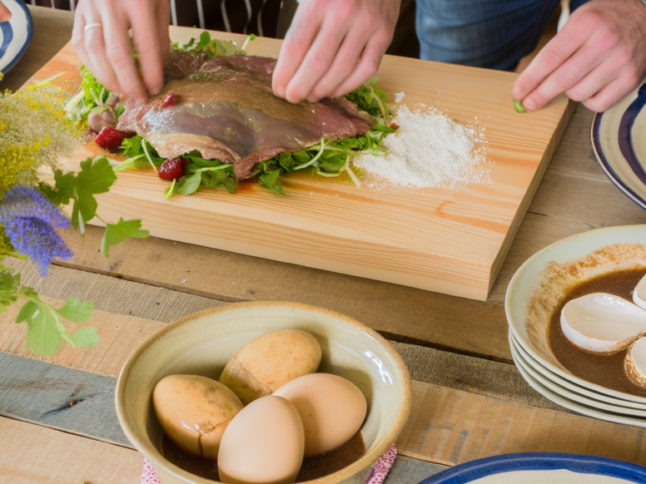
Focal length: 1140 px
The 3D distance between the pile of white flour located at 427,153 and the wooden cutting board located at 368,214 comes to 9.4 centimeters.
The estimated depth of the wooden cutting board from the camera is 84.2 centimeters.
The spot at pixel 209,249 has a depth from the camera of 87.3 centimeters.
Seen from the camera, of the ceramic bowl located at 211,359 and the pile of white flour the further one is the pile of white flour.
